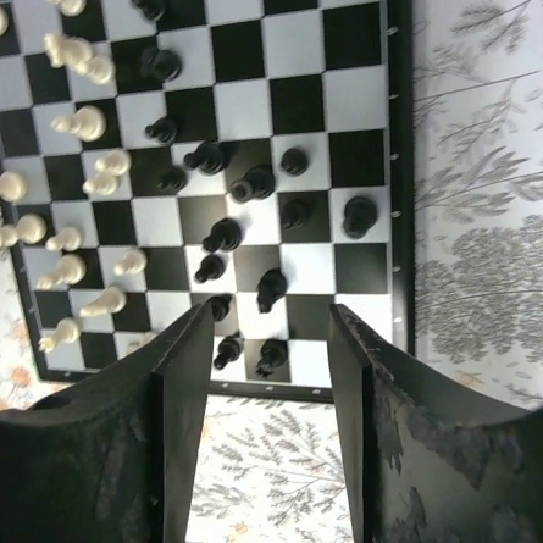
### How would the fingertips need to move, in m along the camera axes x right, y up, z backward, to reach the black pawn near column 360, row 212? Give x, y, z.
0.050, 0.043, -0.113

